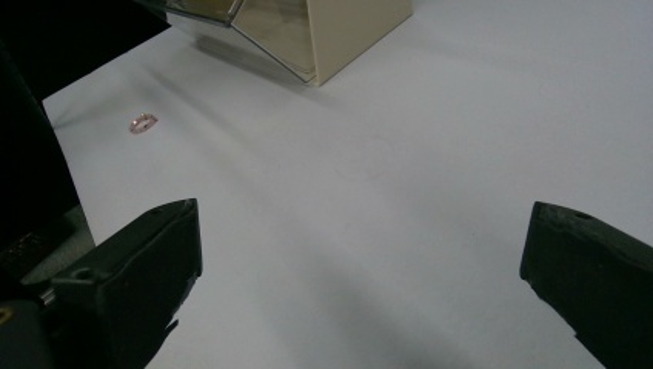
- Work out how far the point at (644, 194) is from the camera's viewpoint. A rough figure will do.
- About 15 centimeters.
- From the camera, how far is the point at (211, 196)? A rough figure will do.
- About 23 centimeters.
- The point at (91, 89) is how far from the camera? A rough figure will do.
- About 44 centimeters.
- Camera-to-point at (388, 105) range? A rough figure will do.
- About 24 centimeters.
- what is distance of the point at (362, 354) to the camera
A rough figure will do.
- About 14 centimeters.
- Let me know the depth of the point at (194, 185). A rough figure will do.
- About 25 centimeters.
